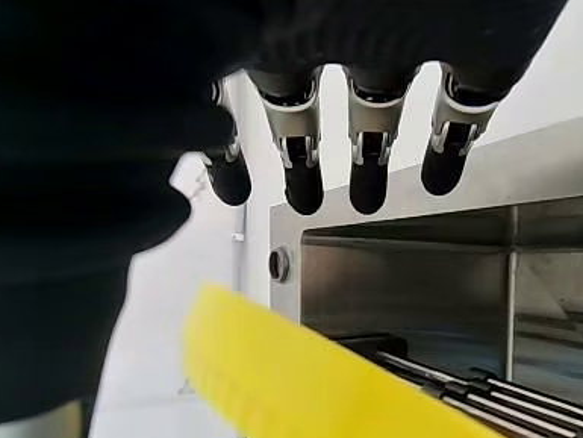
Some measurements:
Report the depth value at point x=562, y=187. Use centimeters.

17cm

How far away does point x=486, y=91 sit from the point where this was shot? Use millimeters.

109mm

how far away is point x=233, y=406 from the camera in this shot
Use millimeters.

104mm

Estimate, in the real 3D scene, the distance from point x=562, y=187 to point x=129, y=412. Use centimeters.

44cm

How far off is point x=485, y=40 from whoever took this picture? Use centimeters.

9cm

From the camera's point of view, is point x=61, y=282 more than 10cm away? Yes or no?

no

